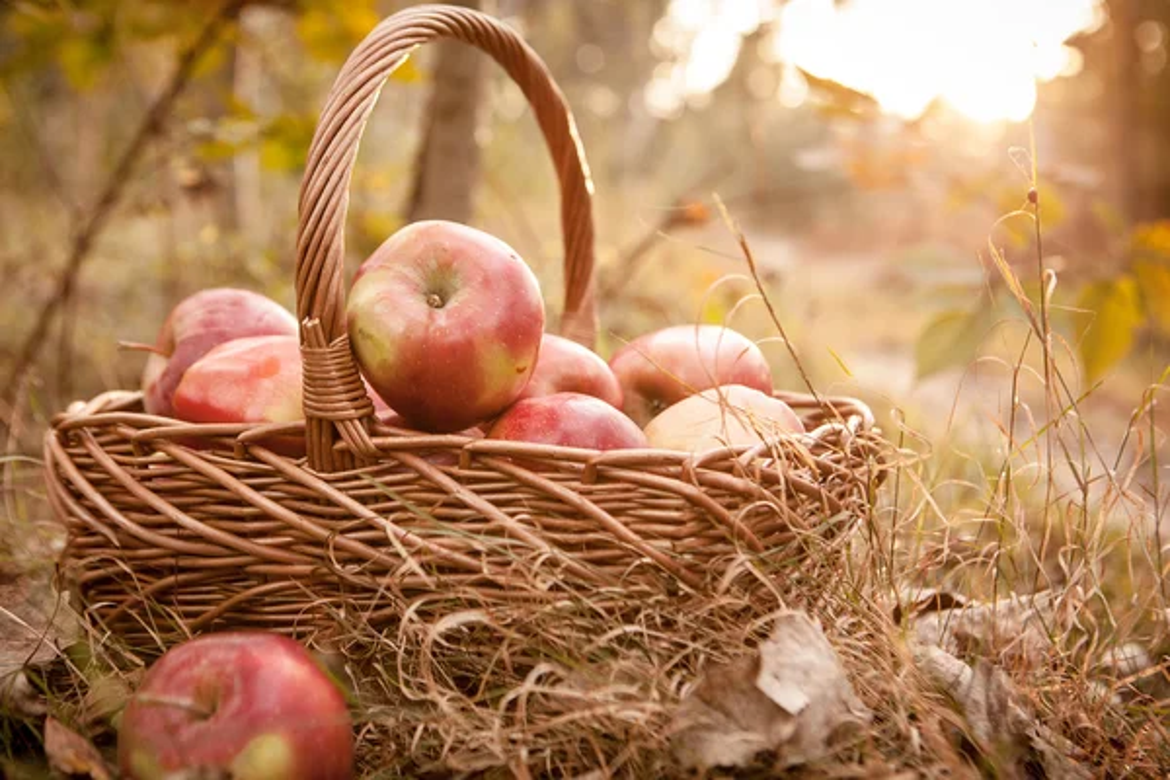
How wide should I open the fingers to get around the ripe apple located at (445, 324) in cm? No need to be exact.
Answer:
7 cm.
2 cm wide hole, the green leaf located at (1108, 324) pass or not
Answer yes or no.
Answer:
No.
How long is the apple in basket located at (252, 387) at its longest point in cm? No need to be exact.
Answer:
9 cm.
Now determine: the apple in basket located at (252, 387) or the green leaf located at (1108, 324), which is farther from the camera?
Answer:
The green leaf.
